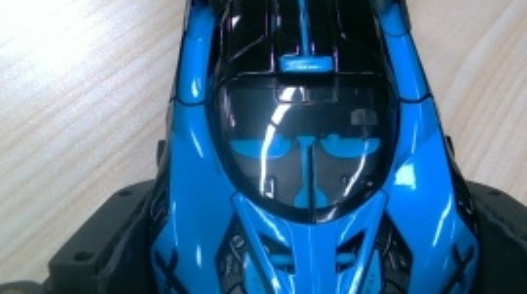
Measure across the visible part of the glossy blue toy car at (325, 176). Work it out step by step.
True size ≈ 5.8 cm
Opposite edges: (159, 176), (459, 176)
Apparent size = 459 − 159 = 300 px
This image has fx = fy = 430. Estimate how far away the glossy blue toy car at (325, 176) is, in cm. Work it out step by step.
Distance = focal length × true size ÷ apparent size = 430 × 5.8 ÷ 300 = 8.3 cm
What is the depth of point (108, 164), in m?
0.121
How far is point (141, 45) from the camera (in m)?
0.145
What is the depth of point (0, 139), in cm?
12.5
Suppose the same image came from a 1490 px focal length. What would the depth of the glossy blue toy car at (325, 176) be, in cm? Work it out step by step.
Distance = focal length × true size ÷ apparent size = 1490 × 5.8 ÷ 300 = 28.8 cm
